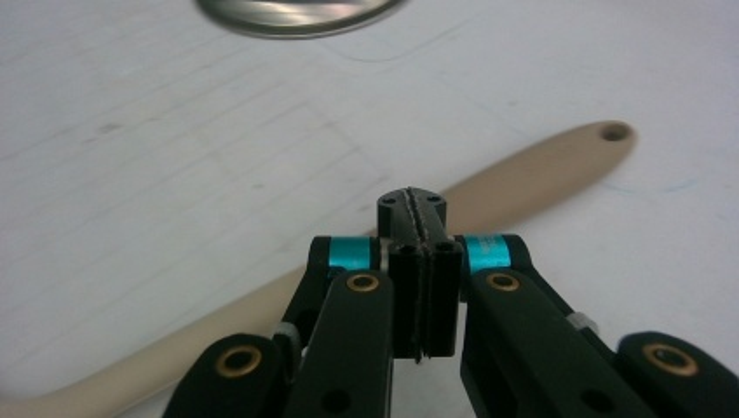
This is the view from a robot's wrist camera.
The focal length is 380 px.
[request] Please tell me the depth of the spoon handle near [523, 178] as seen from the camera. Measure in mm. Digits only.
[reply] 139
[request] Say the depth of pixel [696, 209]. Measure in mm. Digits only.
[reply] 139
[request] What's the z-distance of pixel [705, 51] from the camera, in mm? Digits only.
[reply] 191
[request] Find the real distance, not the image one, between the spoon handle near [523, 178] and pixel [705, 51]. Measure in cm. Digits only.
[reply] 14.2
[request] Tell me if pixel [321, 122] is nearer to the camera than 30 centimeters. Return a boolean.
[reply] True
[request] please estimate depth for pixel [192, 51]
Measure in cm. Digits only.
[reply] 20.5
